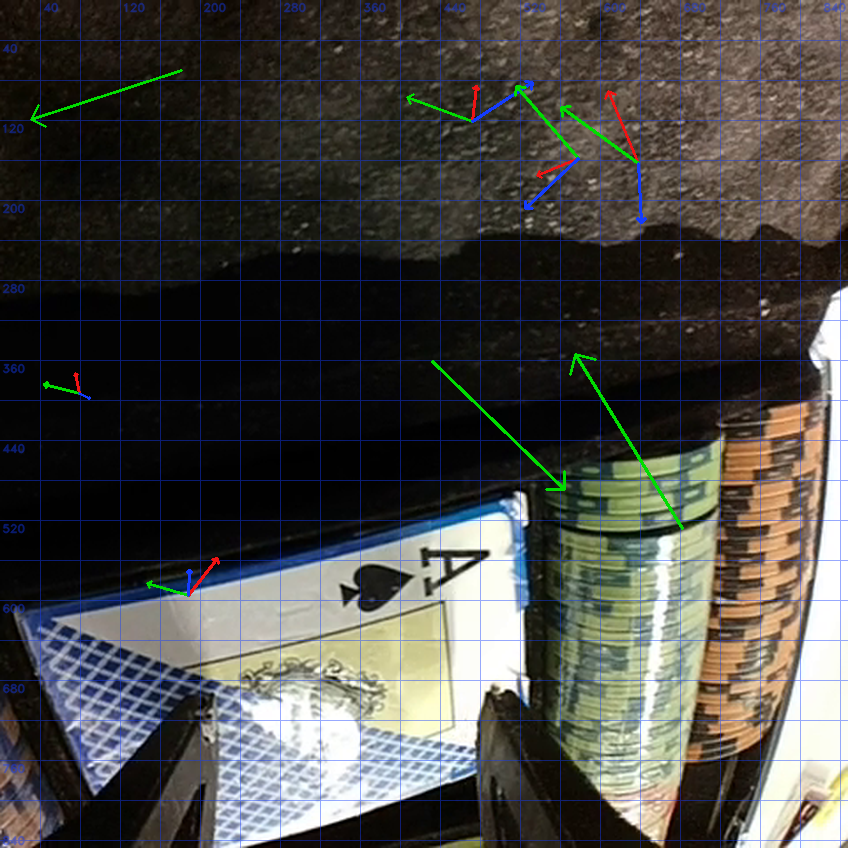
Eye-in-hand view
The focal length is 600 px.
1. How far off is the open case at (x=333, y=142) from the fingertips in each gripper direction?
Your fingertips get to the open case at (x=333, y=142) if you move the hand 0.1in to the left, 3.5in up and 0.1in forward.
